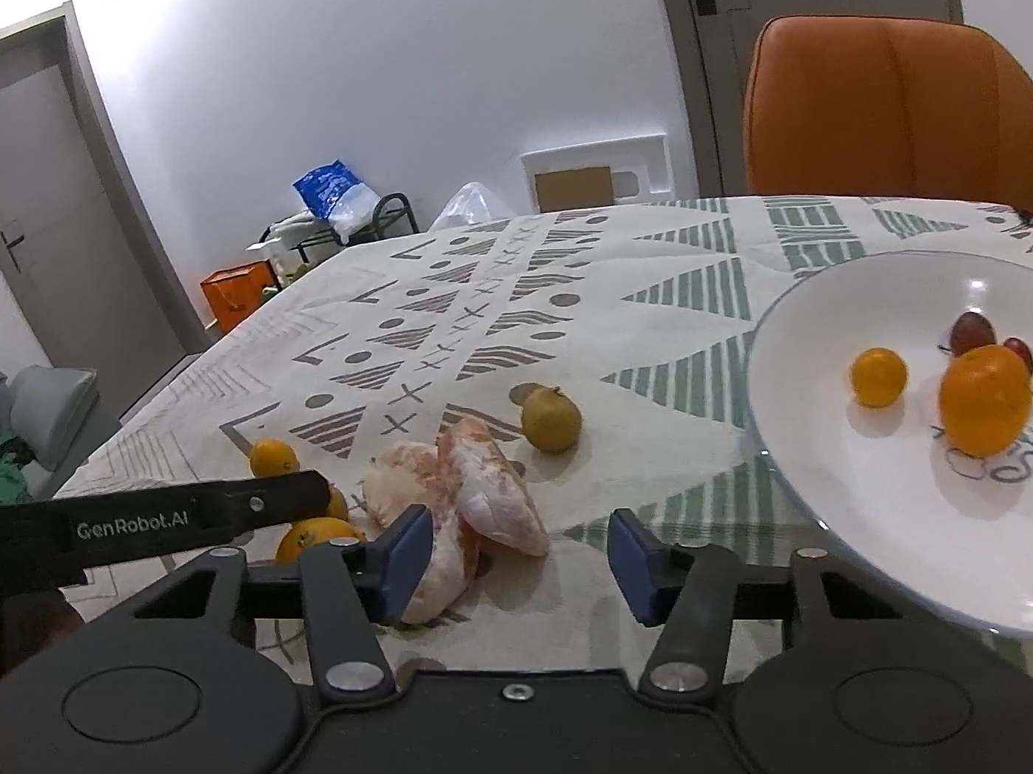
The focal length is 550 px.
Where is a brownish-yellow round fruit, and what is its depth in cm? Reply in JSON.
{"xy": [270, 456], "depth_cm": 24.7}
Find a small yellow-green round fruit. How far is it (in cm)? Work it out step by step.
Location: (549, 422)
Endpoints: (526, 398), (573, 445)
Span in the image = √((573 - 526)² + (445 - 398)²) = 66 px
Actual span ≈ 2.7 cm
Distance = focal length · actual span / span in the image = 550 · 2.7 / 66 = 22.5 cm
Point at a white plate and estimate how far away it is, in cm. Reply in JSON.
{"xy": [977, 569], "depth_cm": 11.8}
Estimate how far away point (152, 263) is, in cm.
217.7
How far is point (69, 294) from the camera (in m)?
1.848
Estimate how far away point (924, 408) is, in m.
0.177
